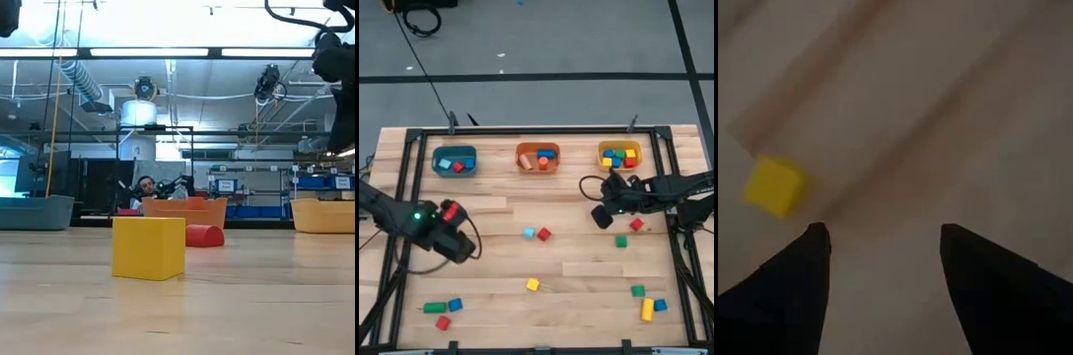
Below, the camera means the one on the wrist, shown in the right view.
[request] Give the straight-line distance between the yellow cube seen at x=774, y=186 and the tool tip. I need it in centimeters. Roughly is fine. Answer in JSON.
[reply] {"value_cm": 13}
